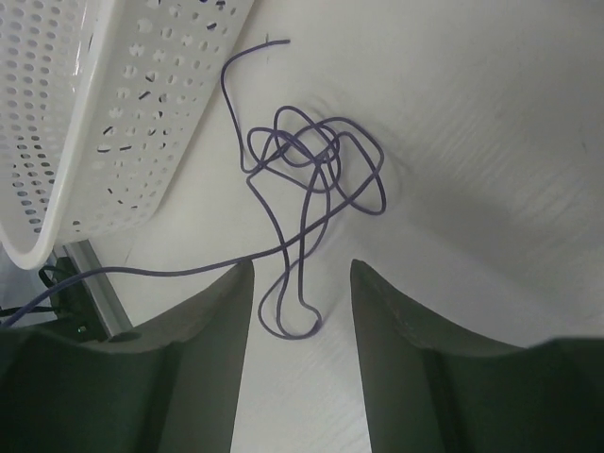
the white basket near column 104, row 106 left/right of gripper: Left
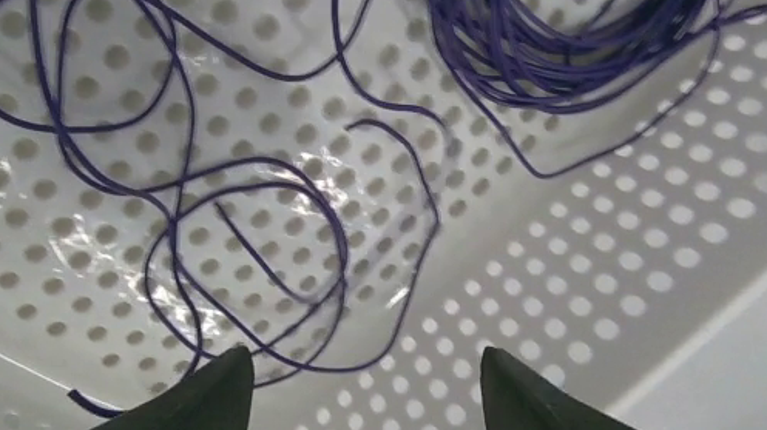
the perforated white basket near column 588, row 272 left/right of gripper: Right
